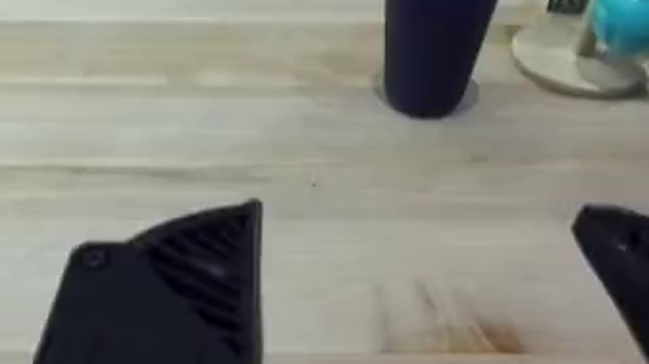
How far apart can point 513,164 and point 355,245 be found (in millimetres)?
129

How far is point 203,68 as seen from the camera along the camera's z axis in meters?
0.540

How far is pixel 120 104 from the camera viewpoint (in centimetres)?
49.8

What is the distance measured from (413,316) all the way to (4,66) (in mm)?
371

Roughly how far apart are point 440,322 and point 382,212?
82mm

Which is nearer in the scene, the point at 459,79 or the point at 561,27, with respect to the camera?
the point at 459,79

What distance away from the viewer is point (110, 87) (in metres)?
0.514

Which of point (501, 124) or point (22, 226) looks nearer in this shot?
point (22, 226)

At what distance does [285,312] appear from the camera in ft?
1.228

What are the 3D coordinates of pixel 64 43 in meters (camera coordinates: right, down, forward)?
(-0.214, -0.114, 0.558)

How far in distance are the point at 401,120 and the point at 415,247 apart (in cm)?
12.1

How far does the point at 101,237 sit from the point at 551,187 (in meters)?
0.278

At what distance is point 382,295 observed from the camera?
38.4cm

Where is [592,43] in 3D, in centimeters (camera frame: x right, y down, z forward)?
(20.1, -10.5, 54.4)

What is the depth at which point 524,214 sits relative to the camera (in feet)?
1.421

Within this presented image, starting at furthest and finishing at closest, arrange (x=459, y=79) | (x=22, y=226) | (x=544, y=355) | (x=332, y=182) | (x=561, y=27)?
(x=561, y=27) → (x=459, y=79) → (x=332, y=182) → (x=22, y=226) → (x=544, y=355)

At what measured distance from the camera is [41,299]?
37.2cm

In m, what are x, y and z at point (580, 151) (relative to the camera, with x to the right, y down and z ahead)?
(0.169, -0.021, 0.481)

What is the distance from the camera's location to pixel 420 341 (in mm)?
365

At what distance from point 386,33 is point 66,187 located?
0.774 feet

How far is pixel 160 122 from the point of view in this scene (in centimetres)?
48.5

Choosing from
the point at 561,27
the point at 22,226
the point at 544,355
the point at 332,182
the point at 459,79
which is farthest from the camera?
the point at 561,27
